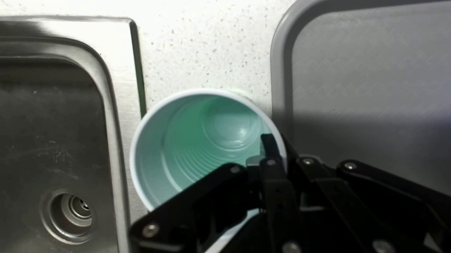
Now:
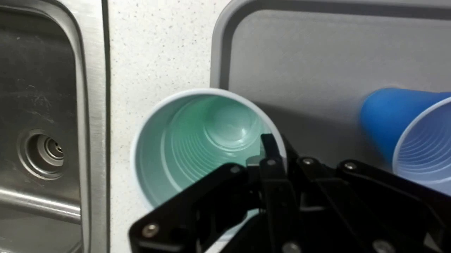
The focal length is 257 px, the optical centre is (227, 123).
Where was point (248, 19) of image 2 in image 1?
[310, 26]
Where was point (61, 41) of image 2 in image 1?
[81, 88]
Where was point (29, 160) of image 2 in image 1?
[54, 224]
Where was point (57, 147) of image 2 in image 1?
[82, 204]
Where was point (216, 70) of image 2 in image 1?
[279, 93]
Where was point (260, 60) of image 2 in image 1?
[329, 73]
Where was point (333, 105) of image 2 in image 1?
[430, 114]
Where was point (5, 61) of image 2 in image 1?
[22, 119]
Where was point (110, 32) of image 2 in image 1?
[143, 68]
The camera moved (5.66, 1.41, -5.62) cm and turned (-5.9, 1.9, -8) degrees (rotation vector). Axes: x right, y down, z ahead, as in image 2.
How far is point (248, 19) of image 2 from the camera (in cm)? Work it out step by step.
In image 1: (310, 26)
Lens distortion: small
With the camera's turn undone = (310, 26) rotated by (5.9, -1.9, 8) degrees = (319, 8)
Shift in x = 319 − 248 = 71 px
Pixels from centre = 319 − 227 = 92 px
Depth = (focal length × move right − pixels from centre × move ahead) / shift = (257 × 5.66 − 92 × (-5.62)) / 71 = (1454.62 − (-517.04)) / 71 = 1971.66 / 71 = 27.8 cm
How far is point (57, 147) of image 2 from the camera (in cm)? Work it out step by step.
In image 1: (82, 204)
Lens distortion: small
With the camera's turn undone = (82, 204) rotated by (5.9, -1.9, 8) degrees = (66, 156)
Shift in x = 66 − 57 = 9 px, too small to triangulate
Estimated depth ≈ 57.2 cm
